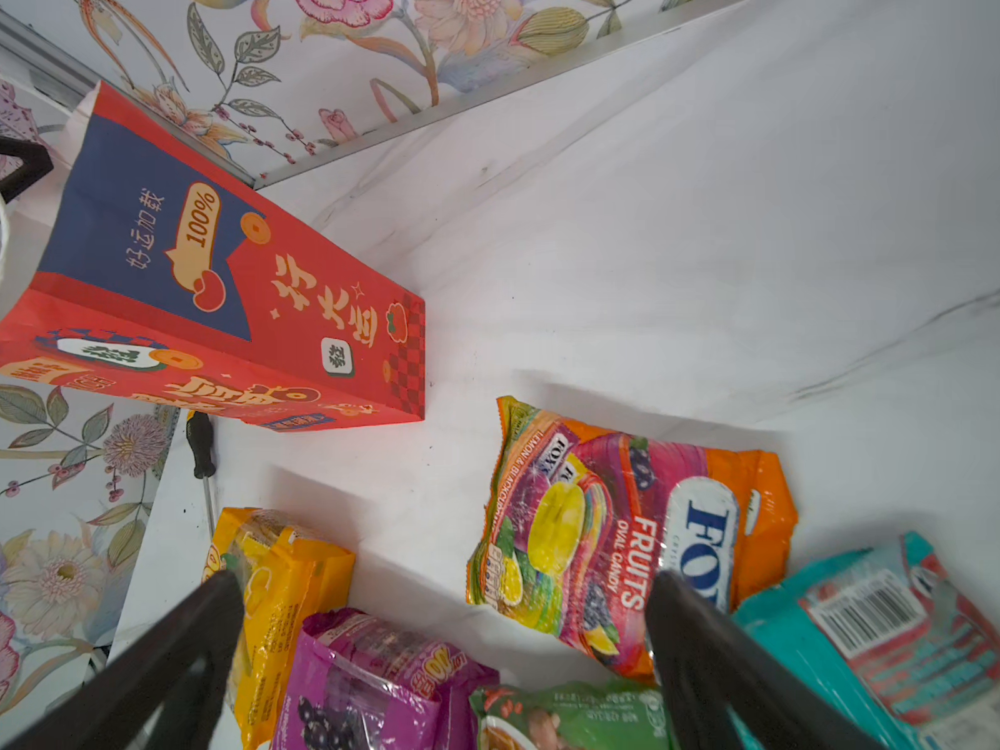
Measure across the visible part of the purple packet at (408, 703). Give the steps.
True span ≈ 13.2 cm
Edges: (290, 673), (475, 720)
Span in the image = √((475 − 290)² + (720 − 673)²) = 191 px
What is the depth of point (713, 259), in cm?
27.0
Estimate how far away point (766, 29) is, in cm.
28.7
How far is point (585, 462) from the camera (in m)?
0.251
